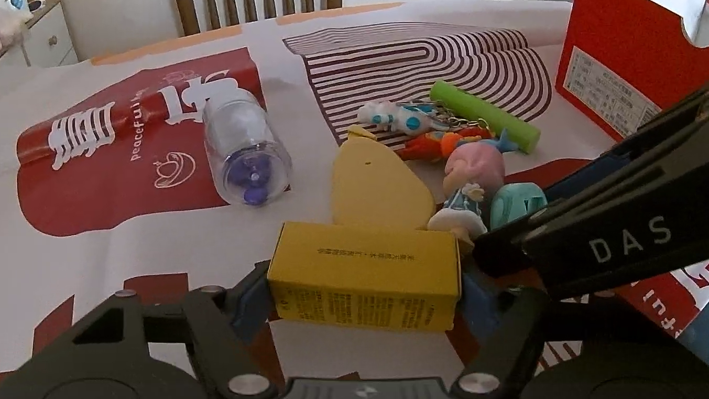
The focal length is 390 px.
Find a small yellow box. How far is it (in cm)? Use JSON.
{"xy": [393, 278], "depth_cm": 13.0}
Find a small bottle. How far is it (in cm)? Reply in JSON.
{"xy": [248, 158], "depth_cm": 19.3}
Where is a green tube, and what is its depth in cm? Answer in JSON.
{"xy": [466, 105], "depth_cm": 25.0}
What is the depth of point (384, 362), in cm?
14.2
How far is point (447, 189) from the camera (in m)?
0.192
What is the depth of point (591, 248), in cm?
7.3
